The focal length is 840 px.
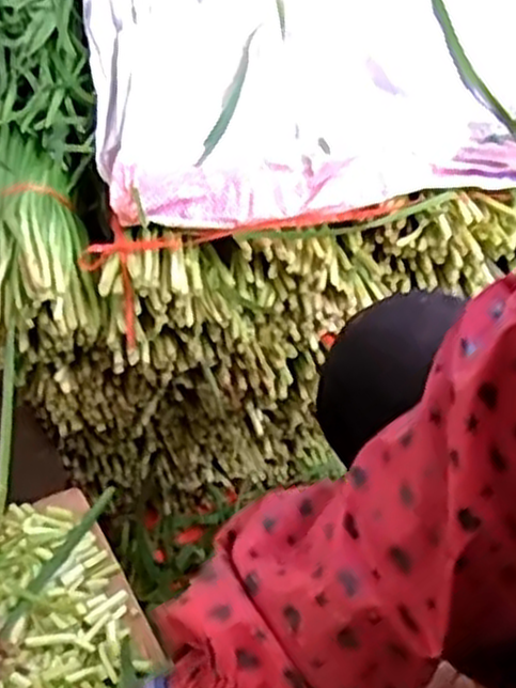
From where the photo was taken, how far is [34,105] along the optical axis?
27.11 inches

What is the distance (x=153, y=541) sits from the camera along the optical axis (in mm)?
819

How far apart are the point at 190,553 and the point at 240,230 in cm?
35.6

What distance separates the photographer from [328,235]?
0.624 meters

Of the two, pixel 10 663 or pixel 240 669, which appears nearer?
pixel 240 669

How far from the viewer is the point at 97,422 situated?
2.274 feet

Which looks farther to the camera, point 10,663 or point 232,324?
point 232,324

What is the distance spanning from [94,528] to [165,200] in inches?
9.31

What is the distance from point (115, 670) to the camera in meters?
0.480

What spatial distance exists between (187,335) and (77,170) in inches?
6.92

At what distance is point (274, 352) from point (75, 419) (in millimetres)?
172

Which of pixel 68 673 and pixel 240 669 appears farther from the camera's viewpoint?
pixel 68 673

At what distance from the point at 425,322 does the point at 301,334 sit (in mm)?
213

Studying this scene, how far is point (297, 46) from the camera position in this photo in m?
0.725

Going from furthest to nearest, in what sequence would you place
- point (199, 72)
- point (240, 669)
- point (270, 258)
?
1. point (199, 72)
2. point (270, 258)
3. point (240, 669)

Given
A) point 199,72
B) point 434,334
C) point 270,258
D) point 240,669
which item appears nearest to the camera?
point 240,669

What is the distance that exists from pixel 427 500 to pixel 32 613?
0.949 ft

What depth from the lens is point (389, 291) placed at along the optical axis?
2.225 ft

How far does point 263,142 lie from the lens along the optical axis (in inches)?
25.96

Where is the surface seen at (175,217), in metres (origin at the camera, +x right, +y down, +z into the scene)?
(-0.060, -0.090, 0.612)

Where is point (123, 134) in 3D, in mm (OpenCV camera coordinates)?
(-102, -157, 641)

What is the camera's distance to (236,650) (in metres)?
0.311

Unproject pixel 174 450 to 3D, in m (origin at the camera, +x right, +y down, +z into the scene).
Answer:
(-0.076, 0.098, 0.761)
